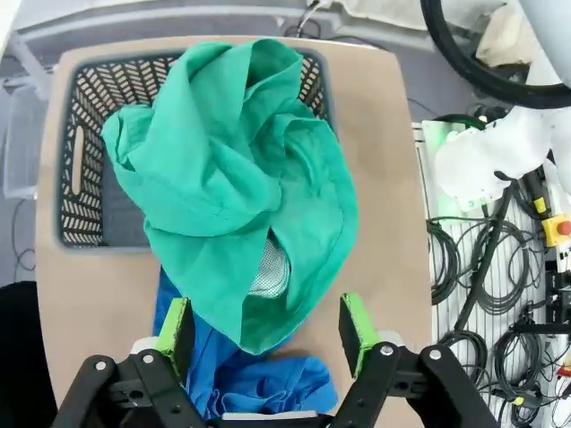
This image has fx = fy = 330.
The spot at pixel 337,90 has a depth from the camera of 485 mm.
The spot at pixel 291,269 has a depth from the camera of 270 mm.
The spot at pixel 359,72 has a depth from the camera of 498 mm.
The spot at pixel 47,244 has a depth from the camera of 372 mm.
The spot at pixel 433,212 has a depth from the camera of 642 mm.
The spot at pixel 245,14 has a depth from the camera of 1498 mm.
